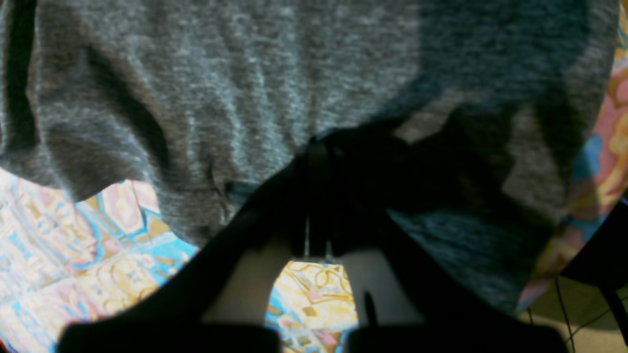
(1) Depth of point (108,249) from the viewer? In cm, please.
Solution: 16.7cm
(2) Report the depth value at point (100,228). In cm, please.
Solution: 15.7cm
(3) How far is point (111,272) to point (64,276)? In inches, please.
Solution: 2.5in
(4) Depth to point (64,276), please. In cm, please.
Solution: 20.6cm
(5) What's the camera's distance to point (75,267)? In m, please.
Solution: 0.194m
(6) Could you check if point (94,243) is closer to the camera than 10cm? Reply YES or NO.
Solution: NO
